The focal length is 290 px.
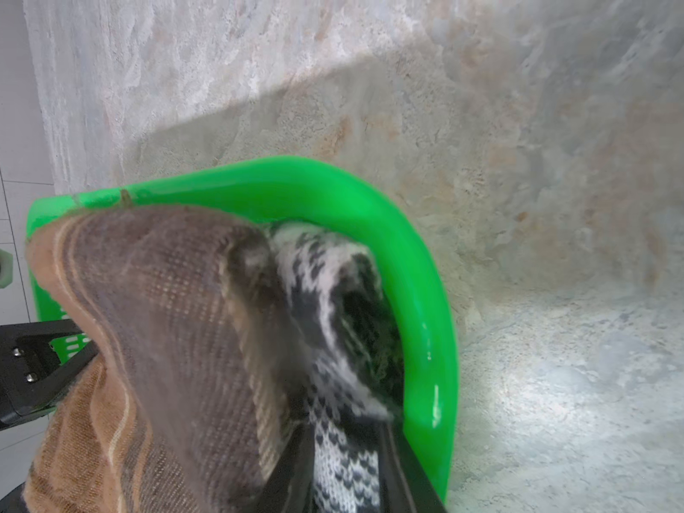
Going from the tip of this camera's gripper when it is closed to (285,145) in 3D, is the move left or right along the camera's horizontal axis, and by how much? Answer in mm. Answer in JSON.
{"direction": "left", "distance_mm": 45}

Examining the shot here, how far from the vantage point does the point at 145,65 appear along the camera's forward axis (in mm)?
302

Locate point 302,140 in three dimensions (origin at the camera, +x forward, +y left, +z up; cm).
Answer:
(20.6, 2.8, 7.7)

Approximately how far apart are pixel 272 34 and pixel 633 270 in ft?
0.813

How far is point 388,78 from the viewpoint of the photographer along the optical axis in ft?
0.549

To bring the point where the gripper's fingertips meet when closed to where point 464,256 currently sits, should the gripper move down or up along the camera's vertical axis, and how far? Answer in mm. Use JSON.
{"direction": "up", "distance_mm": 52}

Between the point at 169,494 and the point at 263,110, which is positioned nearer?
the point at 169,494

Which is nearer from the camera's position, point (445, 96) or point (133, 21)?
point (445, 96)

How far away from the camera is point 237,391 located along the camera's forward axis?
0.317 feet

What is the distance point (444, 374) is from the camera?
0.094 metres

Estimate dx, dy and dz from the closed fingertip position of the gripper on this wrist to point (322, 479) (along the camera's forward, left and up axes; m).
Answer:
(0.005, 0.010, -0.020)

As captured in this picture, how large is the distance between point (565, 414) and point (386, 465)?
0.394 ft

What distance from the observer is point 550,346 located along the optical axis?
13.8cm

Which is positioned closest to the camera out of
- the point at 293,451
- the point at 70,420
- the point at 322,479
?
the point at 293,451

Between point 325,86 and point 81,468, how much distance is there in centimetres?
31.5

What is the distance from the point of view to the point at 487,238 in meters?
0.149

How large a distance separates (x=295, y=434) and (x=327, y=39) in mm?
204

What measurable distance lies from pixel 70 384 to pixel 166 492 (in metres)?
0.178

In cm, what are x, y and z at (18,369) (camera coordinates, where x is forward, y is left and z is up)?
(24.1, 26.3, -8.6)

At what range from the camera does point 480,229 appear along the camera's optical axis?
0.150 m

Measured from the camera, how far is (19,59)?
49.6 centimetres

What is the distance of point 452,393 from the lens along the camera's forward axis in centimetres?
9.5

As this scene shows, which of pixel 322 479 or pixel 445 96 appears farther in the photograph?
pixel 445 96

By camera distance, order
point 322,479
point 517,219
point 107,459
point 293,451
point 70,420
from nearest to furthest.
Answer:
point 293,451 < point 322,479 < point 517,219 < point 107,459 < point 70,420

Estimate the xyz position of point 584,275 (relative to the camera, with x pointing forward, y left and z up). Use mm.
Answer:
(128, -112, -8)

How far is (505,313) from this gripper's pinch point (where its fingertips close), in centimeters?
10.2

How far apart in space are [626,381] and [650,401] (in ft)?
0.034
